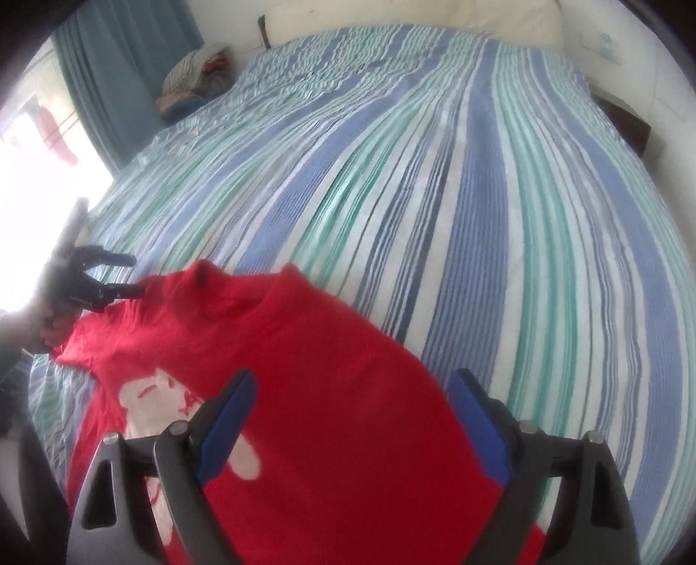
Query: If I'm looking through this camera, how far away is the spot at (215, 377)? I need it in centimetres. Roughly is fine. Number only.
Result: 19
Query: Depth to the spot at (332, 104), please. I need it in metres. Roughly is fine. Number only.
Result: 0.50
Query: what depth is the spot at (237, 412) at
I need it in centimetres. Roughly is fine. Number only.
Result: 9
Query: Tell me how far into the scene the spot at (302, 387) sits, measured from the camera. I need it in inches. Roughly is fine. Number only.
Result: 7
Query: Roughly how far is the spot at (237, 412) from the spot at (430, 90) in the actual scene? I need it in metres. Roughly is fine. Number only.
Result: 0.70
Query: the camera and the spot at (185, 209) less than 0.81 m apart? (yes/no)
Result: yes
